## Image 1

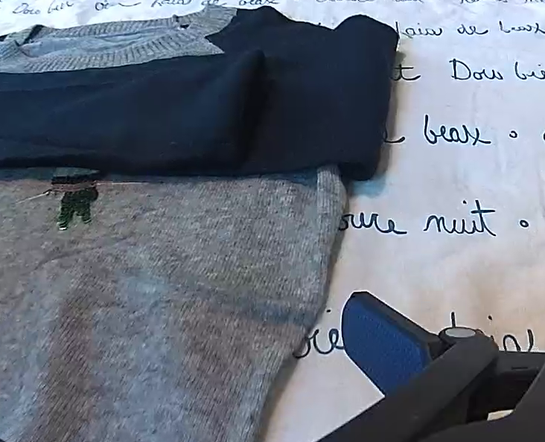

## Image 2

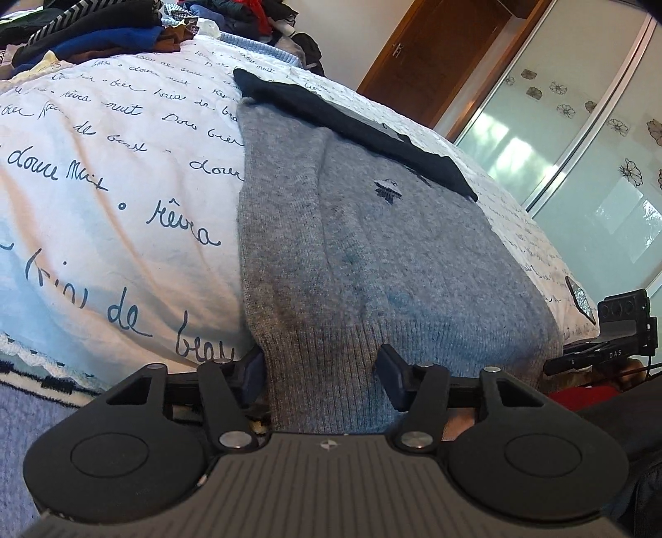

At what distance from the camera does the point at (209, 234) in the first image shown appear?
That's 25.1 centimeters.
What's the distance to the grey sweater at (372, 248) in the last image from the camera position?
Looks like 21.5 centimeters.
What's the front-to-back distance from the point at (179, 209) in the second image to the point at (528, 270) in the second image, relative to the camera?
I'd say 28.0 centimeters.
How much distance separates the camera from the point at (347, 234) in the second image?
It's 20.6 centimeters away.
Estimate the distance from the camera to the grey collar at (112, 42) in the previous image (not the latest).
Close to 42.7 centimeters.
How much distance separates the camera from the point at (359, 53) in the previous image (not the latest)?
It's roughly 32.7 centimeters from the lens.
